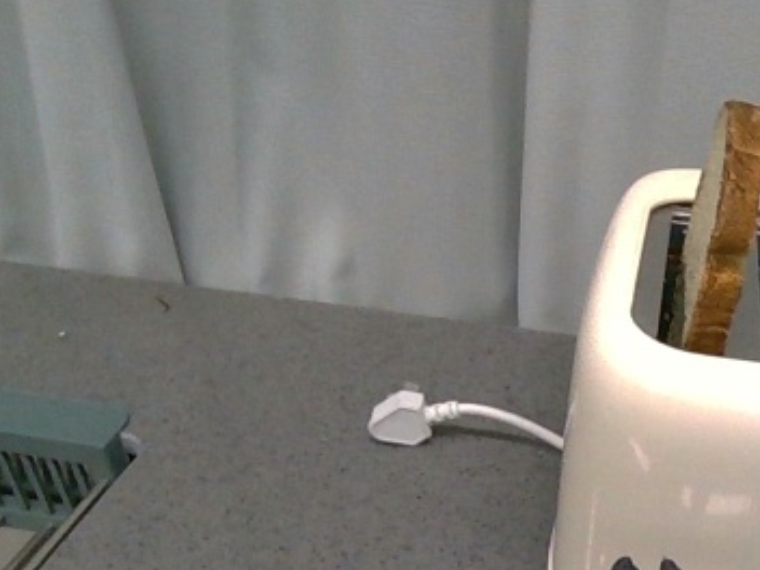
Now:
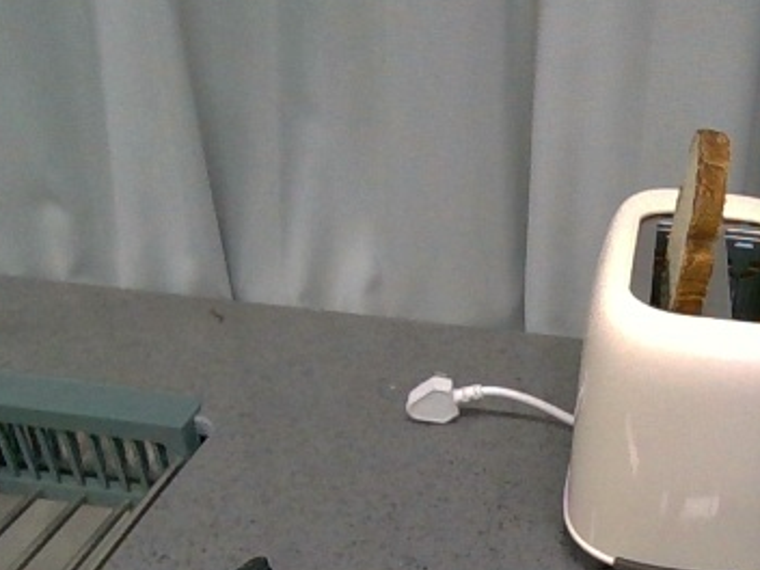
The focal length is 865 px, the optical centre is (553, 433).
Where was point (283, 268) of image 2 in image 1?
[241, 248]
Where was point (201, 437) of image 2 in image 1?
[129, 457]
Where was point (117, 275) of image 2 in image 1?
[53, 251]
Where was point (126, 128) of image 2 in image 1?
[49, 83]
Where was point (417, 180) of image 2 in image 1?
[390, 149]
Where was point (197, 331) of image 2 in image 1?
[139, 322]
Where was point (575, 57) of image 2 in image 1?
[576, 2]
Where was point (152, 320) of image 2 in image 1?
[89, 308]
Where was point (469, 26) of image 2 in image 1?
out of view
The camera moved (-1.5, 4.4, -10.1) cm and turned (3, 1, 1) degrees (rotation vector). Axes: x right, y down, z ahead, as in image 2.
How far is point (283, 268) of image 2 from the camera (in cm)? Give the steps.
In image 1: (241, 248)
Lens distortion: small
Without the rotation = (241, 248) rotated by (-3, -1, -1) degrees = (224, 299)
Shift in x = 224 − 283 = -59 px
Pixels from centre = 224 − 553 = -329 px
Depth = (focal length × move right − pixels from centre × move ahead) / shift = (865 × (-1.5) − (-329) × (-10.1)) / (-59) = (-1297.5 − 3322.9) / (-59) = -4620.4 / (-59) = 78.3 cm
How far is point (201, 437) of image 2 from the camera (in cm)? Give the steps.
In image 1: (129, 457)
Lens distortion: small
Without the rotation = (129, 457) rotated by (-3, -1, -1) degrees = (110, 510)
Shift in x = 110 − 201 = -91 px
Pixels from centre = 110 − 553 = -443 px
Depth = (focal length × move right − pixels from centre × move ahead) / shift = (865 × (-1.5) − (-443) × (-10.1)) / (-91) = (-1297.5 − 4474.3) / (-91) = -5771.8 / (-91) = 63.4 cm
